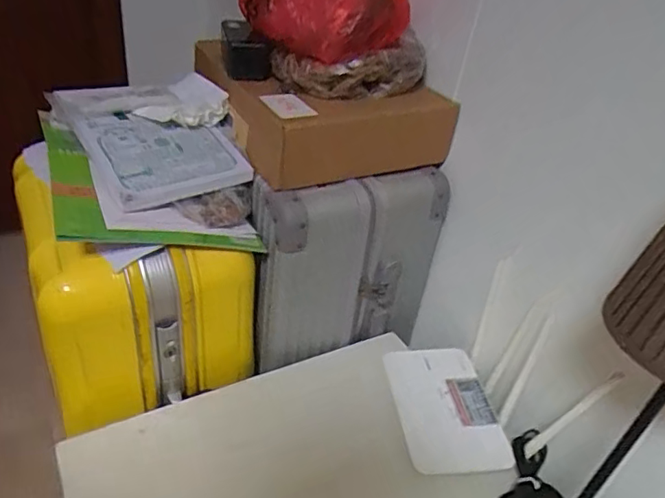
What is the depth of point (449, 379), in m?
0.62
